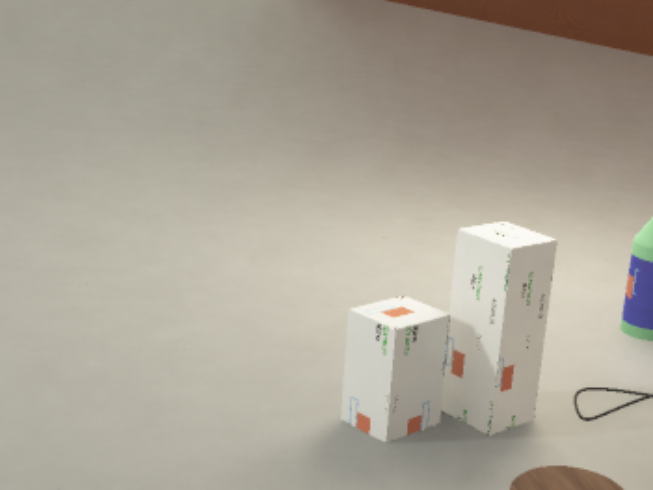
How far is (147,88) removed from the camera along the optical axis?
2836 mm

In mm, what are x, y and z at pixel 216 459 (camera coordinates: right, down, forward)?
(-98, 193, 1052)

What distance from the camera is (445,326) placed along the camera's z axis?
43.68 inches

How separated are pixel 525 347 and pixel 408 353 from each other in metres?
0.124

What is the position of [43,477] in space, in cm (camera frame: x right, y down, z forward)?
(-23.6, 19.7, 100.8)

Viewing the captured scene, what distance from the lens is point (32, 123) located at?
235.6 cm

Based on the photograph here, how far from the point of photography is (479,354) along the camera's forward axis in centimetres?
111.7

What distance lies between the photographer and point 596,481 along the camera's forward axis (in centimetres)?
76.2

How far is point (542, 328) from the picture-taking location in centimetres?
112.8

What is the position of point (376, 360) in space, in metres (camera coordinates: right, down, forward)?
(0.047, 0.109, 1.088)

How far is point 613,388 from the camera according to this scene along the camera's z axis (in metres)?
1.243

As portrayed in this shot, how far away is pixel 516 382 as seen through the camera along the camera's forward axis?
44.28 inches

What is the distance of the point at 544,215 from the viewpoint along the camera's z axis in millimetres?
1966
